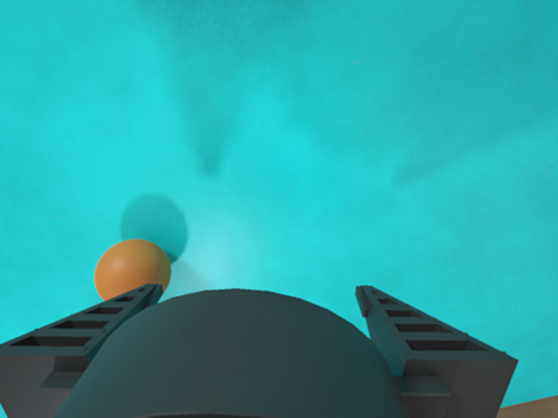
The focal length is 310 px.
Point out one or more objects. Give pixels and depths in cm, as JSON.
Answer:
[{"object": "ball", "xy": [131, 267], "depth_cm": 14.8}]

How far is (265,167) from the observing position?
15.5cm

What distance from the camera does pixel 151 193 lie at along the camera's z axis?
164mm

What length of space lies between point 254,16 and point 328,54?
1.36 inches

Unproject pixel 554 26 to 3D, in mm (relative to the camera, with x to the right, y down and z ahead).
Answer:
(111, -74, 124)

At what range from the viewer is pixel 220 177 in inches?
6.24

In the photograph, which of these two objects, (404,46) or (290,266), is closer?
(404,46)

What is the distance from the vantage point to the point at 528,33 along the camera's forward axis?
0.413 feet

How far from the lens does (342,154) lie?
0.494 ft

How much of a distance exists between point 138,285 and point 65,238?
6.7 centimetres

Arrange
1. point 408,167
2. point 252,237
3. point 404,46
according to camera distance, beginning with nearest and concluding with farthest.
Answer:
point 404,46 < point 408,167 < point 252,237

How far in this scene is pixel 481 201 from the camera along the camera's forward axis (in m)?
0.157

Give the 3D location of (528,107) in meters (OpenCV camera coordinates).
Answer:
(0.111, -0.045, 0.138)

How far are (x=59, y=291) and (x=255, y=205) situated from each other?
14.2 cm

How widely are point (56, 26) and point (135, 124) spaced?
49mm

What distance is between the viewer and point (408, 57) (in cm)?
13.2

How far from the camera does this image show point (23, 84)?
144mm

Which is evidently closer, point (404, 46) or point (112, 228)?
point (404, 46)
